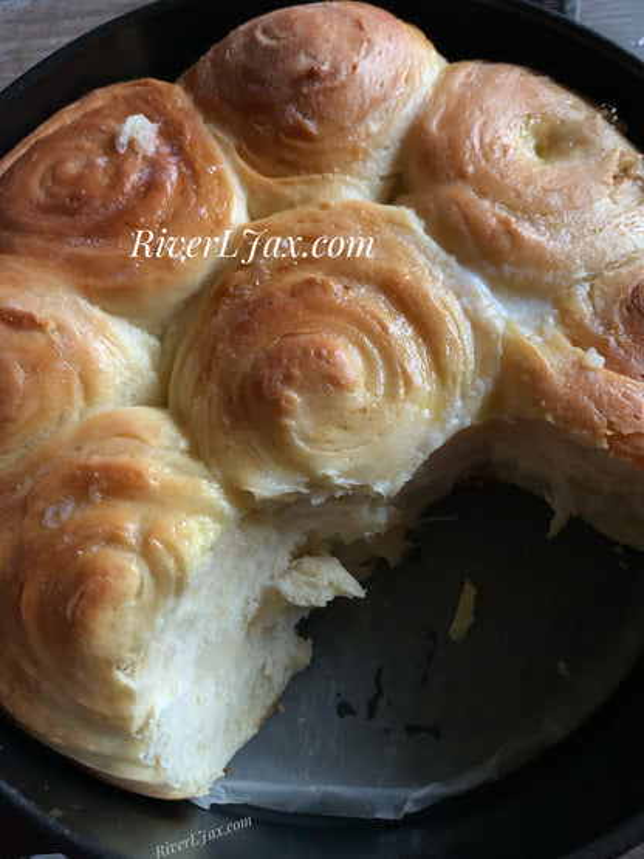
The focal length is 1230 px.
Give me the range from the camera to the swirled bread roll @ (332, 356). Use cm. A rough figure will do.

Close to 33cm.

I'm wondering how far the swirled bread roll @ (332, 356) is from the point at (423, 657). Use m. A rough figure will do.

Best guess: 0.12m.

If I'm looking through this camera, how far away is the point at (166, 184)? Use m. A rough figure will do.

Its depth is about 0.36m.

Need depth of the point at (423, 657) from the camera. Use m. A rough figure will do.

About 0.41m from the camera.

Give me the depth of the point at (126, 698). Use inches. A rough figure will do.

Its depth is about 13in.

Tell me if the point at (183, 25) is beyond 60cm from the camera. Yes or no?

no

